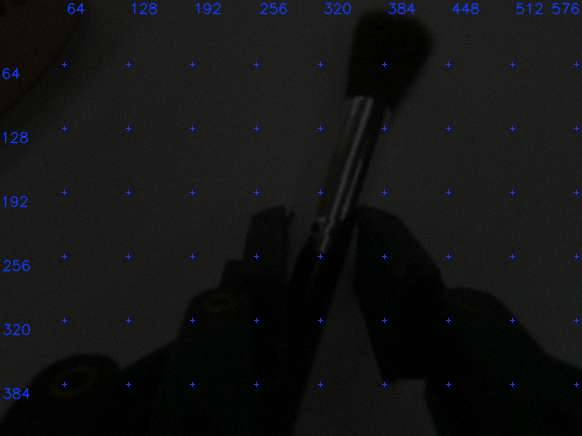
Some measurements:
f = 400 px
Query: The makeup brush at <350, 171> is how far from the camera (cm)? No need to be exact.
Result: 9 centimeters
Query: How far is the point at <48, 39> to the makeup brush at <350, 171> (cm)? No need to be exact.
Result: 9 centimeters
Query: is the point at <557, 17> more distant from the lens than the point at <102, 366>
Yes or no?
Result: yes
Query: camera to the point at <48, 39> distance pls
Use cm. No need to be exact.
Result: 11 centimeters
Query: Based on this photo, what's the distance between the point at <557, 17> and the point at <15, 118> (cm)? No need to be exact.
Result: 18 centimeters
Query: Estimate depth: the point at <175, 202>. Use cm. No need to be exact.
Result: 11 centimeters
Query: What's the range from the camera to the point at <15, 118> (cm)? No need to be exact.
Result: 12 centimeters
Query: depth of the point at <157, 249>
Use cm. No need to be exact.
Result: 11 centimeters
